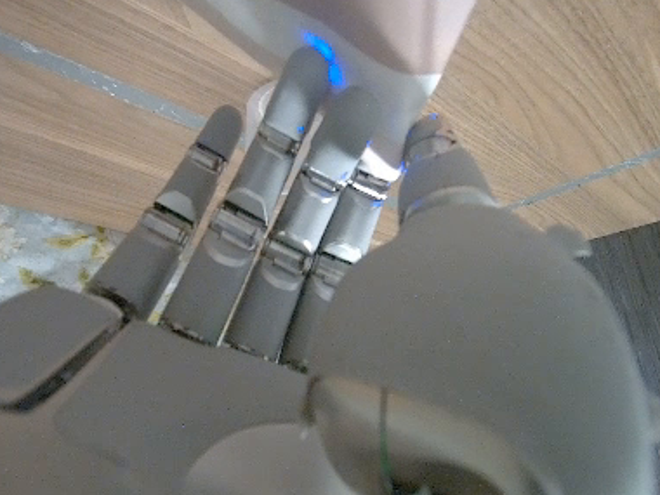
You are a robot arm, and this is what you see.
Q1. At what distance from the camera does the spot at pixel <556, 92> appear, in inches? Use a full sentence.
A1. From the viewpoint of this photo, the spot at pixel <556, 92> is 13.5 in away.

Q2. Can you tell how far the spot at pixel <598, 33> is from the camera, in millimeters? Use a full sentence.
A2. The estimated depth of the spot at pixel <598, 33> from the camera is 293 mm.

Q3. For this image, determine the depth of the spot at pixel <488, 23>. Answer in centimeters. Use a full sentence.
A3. Along the camera's viewing axis, the spot at pixel <488, 23> is 27.2 cm out.

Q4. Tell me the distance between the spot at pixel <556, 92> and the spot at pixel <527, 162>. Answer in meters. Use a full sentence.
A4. As the crow flies, the spot at pixel <556, 92> to the spot at pixel <527, 162> is 0.102 m.

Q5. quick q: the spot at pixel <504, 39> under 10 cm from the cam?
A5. Nope.

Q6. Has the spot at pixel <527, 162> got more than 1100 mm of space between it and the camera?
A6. Nope.

